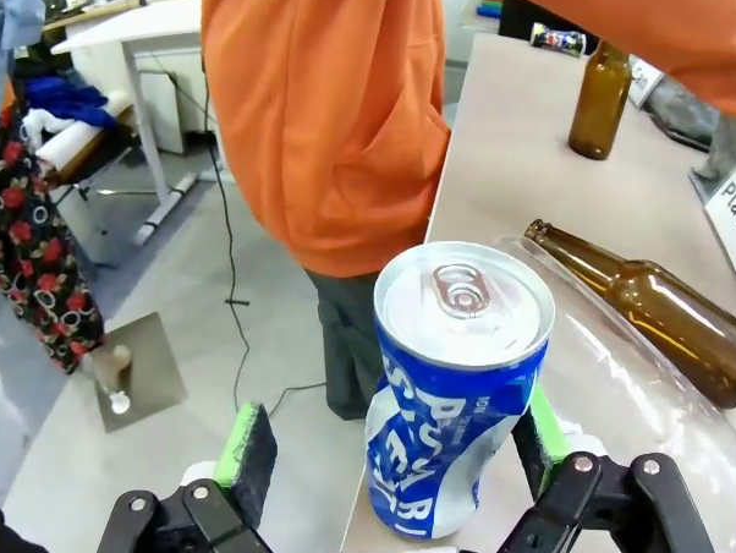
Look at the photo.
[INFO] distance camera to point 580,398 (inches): 9
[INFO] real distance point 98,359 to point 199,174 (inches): 47
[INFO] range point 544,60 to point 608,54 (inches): 16
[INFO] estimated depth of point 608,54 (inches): 15
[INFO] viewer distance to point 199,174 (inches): 80
